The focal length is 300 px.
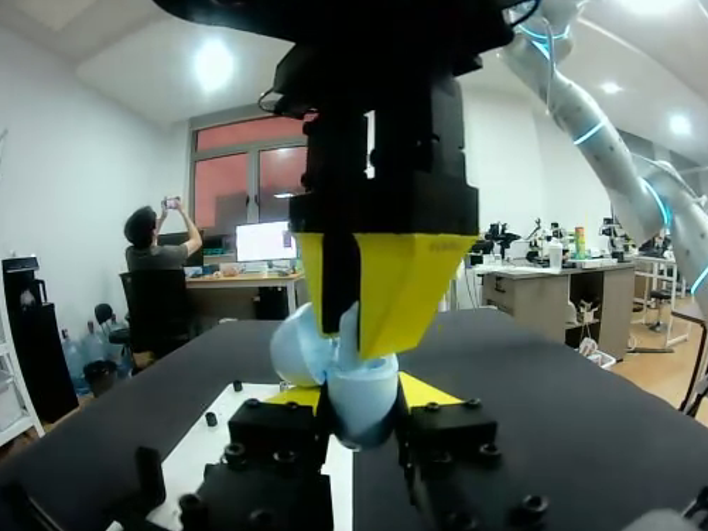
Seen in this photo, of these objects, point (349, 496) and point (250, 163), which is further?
point (250, 163)

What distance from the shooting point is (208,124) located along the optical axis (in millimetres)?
2840

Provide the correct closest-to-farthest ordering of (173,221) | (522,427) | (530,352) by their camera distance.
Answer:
(522,427) → (530,352) → (173,221)

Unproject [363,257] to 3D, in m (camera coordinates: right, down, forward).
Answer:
(0.002, -0.002, 0.071)

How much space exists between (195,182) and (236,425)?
3.577 meters

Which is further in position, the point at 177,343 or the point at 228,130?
the point at 228,130

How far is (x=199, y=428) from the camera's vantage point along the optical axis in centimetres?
23.1

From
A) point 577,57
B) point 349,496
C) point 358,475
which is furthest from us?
point 577,57

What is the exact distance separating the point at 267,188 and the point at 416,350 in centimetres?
287.0

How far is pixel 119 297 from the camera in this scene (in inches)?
77.72

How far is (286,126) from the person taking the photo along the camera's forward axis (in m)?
2.908

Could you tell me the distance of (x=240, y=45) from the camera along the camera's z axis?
5.657ft

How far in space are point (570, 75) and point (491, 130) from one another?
1086mm

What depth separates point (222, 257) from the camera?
266.3 cm

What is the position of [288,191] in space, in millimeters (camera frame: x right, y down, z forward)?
(-671, -762, 2952)

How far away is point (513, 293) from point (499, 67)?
212.0cm

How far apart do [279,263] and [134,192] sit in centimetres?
164.0

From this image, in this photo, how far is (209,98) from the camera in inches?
94.59

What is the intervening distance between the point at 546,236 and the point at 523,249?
0.246 metres

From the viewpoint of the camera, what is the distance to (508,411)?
24.3cm

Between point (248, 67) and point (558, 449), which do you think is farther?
point (248, 67)

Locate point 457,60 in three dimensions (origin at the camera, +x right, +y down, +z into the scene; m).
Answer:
(0.030, -0.060, 0.068)

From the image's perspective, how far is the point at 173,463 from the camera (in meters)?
0.171
